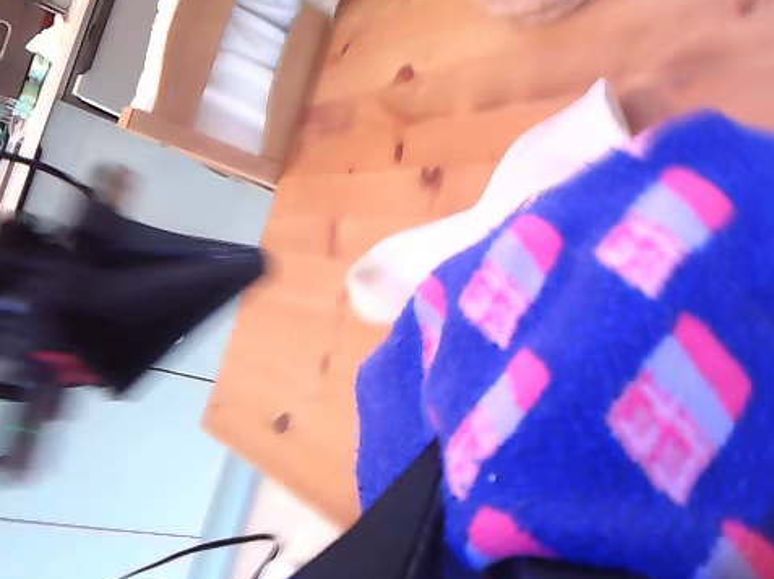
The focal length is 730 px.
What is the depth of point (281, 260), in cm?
84.2
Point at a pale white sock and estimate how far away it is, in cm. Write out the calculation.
Location: (586, 132)
Endpoints: (352, 307), (618, 107)
Size in the image = √((618 - 352)² + (307 - 107)²) = 333 px
Actual size ≈ 22.2 cm
Distance from the camera = focal length × actual size / size in the image = 730 × 22.2 / 333 = 48.7 cm
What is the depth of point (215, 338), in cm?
220.1
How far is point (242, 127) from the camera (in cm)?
92.3
